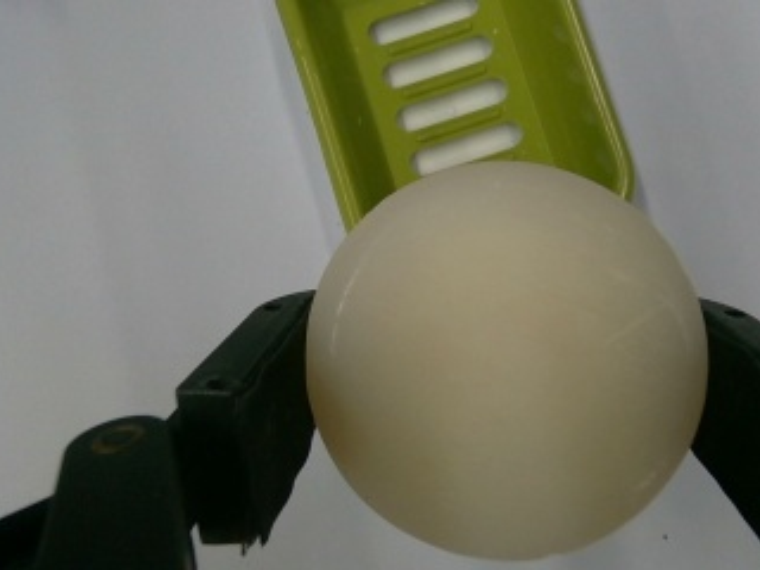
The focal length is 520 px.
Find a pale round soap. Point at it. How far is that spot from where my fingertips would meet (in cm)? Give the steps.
Where the fingertips would meet: pixel (484, 314), depth: about 11.2 cm
Pale round soap: pixel (509, 336), depth: about 7.4 cm
Ahead = object depth - fingertip depth = 7.4 - 11.2 = -3.8 cm
Right of the fingertips: about 0.1 cm
Down from the fingertips: about 0.1 cm
Total distance = sqrt(ahead^2 + right^2 + down^2) = sqrt((-3.8)^2 + 0.1^2 + 0.1^2) = 3.8 cm
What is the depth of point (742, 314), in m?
0.09
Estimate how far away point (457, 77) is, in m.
0.19
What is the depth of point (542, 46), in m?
0.18
